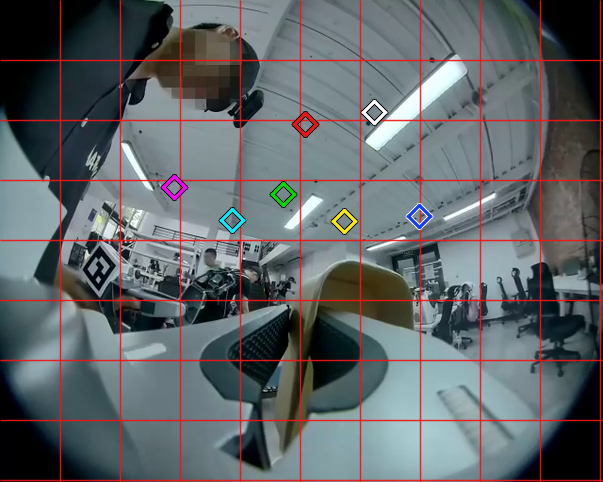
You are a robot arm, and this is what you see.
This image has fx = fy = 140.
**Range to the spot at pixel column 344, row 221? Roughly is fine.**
3.4 m

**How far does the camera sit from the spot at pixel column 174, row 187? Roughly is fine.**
2.4 m

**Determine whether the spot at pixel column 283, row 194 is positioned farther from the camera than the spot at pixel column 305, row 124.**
Yes

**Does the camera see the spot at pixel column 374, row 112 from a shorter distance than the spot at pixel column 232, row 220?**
Yes

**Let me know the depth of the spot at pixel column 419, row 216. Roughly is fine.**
2.8 m

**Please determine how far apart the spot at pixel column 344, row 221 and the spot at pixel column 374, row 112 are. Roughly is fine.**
2.5 m

